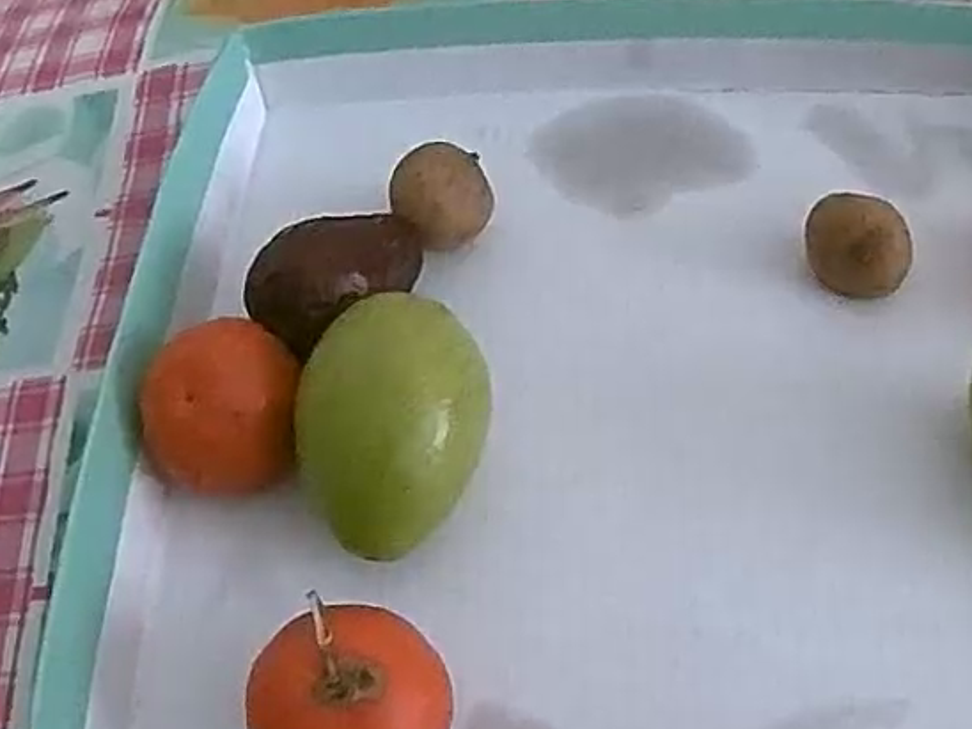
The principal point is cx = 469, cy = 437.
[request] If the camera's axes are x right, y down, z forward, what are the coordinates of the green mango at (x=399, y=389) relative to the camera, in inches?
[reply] (-0.5, -0.6, 8.0)
